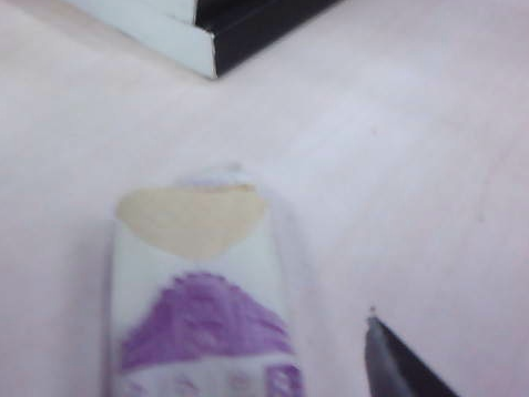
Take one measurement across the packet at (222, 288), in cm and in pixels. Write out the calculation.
True size ≈ 5.2 cm
Opposite edges: (110, 288), (285, 288)
Size in pixels = 285 - 110 = 175 px
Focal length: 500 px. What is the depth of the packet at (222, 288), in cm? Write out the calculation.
Depth = focal length * true size / size in pixels = 500 * 5.2 / 175 = 14.9 cm
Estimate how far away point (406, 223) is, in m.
0.204
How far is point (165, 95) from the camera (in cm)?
25.6
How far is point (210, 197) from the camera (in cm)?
17.4
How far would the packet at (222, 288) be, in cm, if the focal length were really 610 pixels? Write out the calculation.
Depth = focal length * true size / size in pixels = 610 * 5.2 / 175 = 18.1 cm
